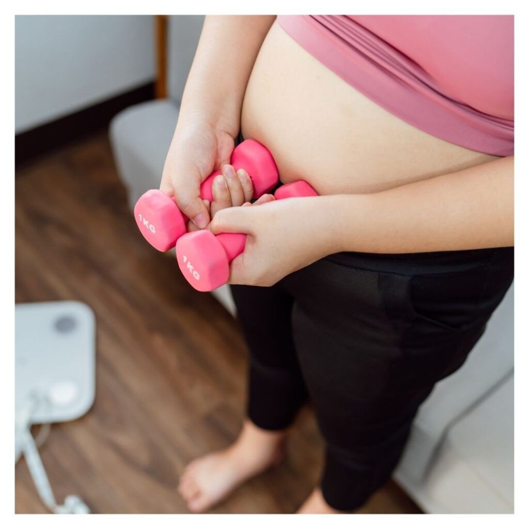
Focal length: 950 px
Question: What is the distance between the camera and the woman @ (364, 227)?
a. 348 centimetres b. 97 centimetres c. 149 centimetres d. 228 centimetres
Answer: c.

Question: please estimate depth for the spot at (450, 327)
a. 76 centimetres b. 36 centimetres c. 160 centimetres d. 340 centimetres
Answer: c.

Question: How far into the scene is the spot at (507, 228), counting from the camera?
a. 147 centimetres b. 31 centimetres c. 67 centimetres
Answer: a.

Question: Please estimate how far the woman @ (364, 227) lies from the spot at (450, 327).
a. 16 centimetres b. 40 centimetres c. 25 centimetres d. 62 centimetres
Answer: c.

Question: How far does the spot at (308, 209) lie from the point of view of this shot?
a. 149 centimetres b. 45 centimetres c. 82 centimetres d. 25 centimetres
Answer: a.

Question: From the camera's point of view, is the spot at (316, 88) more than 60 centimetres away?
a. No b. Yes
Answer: b.

